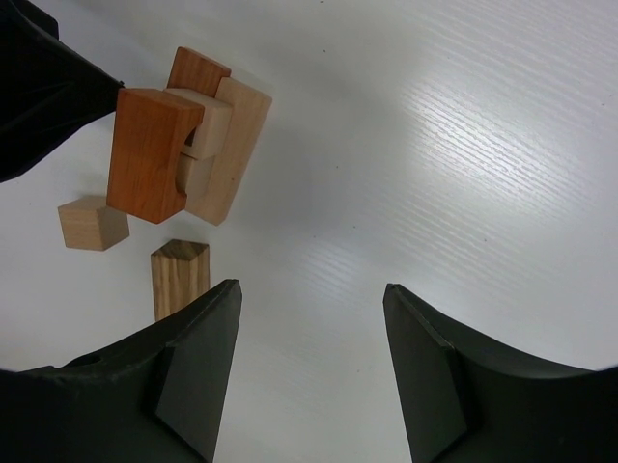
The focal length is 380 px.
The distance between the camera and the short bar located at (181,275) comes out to 25.2 cm.
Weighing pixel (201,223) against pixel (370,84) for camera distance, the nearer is pixel (370,84).
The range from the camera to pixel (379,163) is 23.6 cm.
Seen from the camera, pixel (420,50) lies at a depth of 21.1 cm.
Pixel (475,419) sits 6.4 cm from the camera.
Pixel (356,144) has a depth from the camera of 23.4 cm.
